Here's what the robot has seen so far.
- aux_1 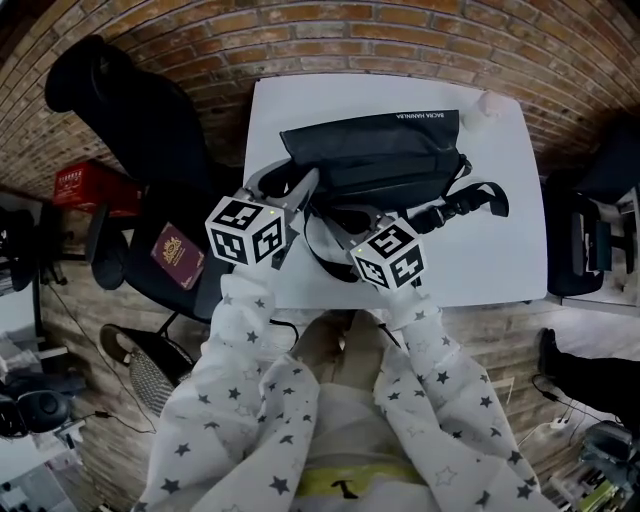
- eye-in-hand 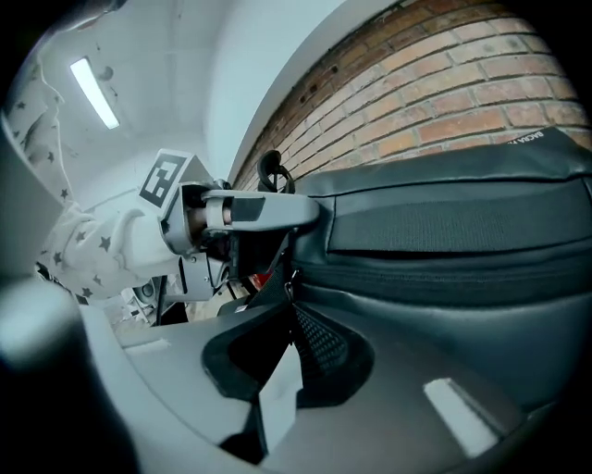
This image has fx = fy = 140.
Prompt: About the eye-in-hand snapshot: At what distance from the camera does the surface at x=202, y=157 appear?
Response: 223.7 centimeters

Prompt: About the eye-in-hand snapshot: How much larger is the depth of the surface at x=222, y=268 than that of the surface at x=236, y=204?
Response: 2.5 centimeters

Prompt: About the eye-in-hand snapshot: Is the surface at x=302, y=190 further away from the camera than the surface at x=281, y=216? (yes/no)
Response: yes

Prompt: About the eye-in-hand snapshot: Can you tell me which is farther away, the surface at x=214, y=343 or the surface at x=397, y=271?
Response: the surface at x=397, y=271

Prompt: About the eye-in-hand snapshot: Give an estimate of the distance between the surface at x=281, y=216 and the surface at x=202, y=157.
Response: 315.4 centimeters

